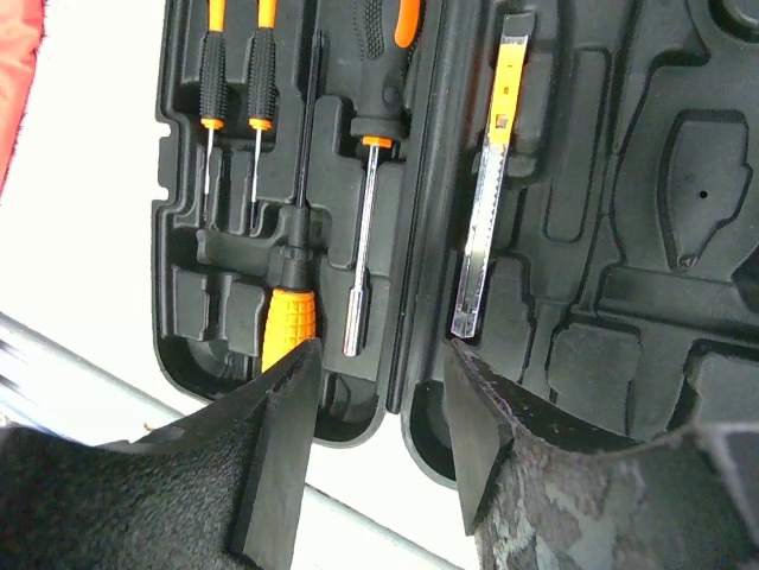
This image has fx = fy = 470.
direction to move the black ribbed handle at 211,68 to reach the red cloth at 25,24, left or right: left
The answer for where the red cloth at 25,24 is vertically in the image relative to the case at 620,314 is up.
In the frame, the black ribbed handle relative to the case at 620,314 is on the left.
